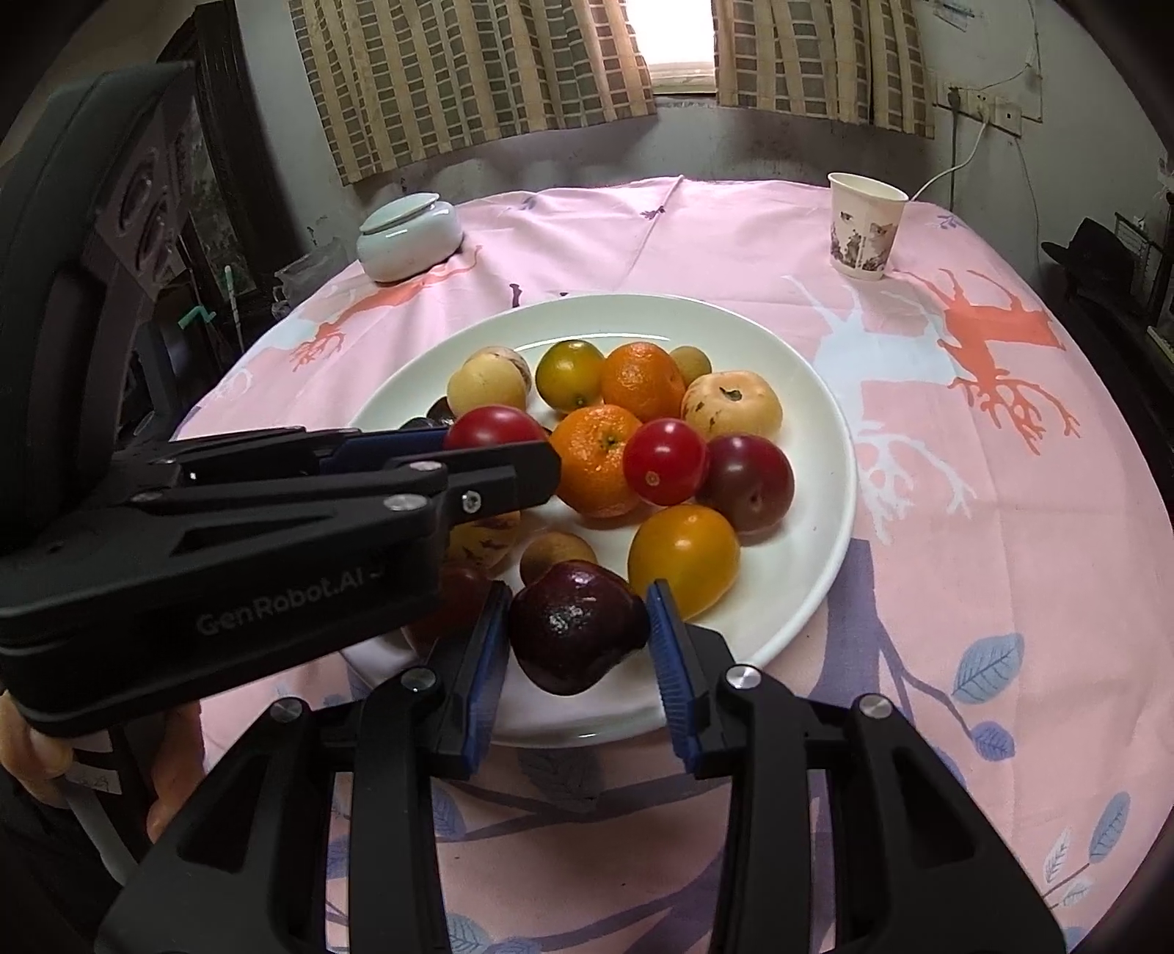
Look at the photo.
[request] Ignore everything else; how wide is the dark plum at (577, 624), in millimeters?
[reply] 35 mm.
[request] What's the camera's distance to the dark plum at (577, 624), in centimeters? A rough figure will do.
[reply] 10 cm.
